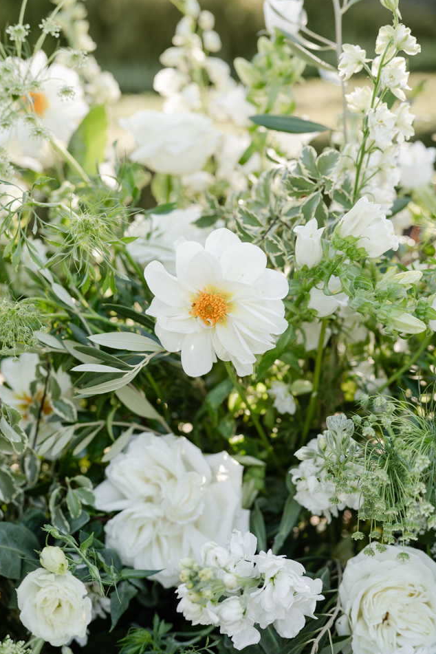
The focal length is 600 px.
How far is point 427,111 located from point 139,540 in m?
1.43

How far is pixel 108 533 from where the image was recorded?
462 millimetres

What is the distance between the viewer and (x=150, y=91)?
6.72ft

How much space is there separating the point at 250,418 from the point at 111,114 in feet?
3.42

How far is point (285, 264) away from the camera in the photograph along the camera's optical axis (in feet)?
1.56

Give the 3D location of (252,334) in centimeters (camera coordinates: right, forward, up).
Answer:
(2, 37, 0)

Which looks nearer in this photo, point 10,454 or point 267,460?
point 10,454

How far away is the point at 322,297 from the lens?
40 centimetres

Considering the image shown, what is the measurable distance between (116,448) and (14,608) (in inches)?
6.2

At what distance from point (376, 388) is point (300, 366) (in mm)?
64

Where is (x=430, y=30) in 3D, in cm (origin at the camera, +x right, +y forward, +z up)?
(120, 348, 168)

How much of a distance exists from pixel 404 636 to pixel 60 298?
34cm

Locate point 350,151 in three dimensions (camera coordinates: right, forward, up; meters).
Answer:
(0.11, 0.49, 0.14)

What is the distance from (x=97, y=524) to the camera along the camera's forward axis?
1.57 ft

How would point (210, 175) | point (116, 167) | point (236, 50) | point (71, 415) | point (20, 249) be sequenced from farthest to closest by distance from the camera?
point (236, 50), point (210, 175), point (116, 167), point (71, 415), point (20, 249)

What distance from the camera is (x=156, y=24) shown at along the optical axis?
9.49 ft

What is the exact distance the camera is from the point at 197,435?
1.73ft

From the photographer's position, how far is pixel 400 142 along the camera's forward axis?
41 centimetres

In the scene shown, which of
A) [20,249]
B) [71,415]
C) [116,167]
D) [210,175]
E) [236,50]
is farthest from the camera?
[236,50]

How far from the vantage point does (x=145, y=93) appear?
1.93 metres

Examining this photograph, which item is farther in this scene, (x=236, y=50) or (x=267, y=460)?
(x=236, y=50)

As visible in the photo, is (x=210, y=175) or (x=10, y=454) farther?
(x=210, y=175)

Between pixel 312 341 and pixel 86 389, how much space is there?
205 mm
